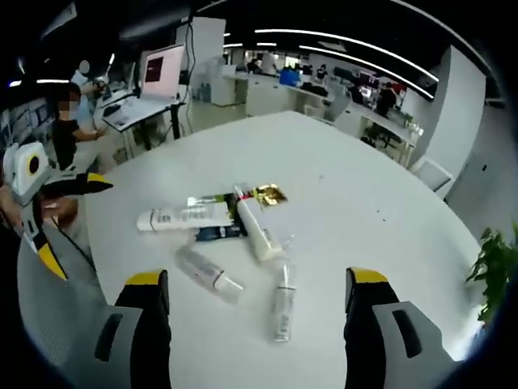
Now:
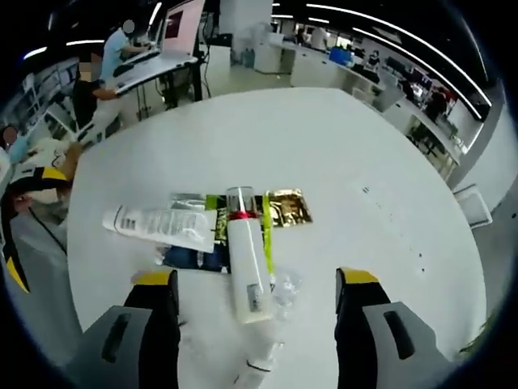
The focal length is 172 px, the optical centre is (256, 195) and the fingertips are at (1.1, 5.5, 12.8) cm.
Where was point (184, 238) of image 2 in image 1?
[210, 220]
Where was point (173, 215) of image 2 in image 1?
[198, 207]
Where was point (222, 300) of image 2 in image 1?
[245, 252]
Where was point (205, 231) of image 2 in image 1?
[222, 214]
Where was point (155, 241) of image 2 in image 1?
[186, 228]
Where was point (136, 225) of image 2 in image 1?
[171, 218]
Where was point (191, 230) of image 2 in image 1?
[213, 214]
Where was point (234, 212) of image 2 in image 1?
[240, 197]
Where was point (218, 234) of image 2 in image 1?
[231, 215]
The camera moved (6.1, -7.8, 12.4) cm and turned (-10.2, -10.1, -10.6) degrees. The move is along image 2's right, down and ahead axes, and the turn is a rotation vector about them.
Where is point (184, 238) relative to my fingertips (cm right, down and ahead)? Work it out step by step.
Same point in image 1: (210, 220)
Lens distortion: too large to triangulate
Depth by eye ≈ 20.4 cm
Right of the camera ≈ -9.3 cm
Down from the camera ≈ 5.6 cm
From the fingertips = (right, down, depth) - fingertips = (-9.3, 5.6, 20.4) - (1.1, 5.5, 12.8) = (-10.4, 0.1, 7.6) cm
Between the fingers? no
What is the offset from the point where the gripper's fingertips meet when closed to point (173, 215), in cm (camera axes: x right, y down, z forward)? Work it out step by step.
Same point in image 1: (198, 207)
Lens distortion: too large to triangulate
Depth by eye ≈ 21.6 cm
Right of the camera ≈ -11.4 cm
Down from the camera ≈ 2.8 cm
From the fingertips = (right, down, depth) - fingertips = (-11.4, 2.8, 21.6) - (1.1, 5.5, 12.8) = (-12.5, -2.7, 8.8) cm
Between the fingers? no
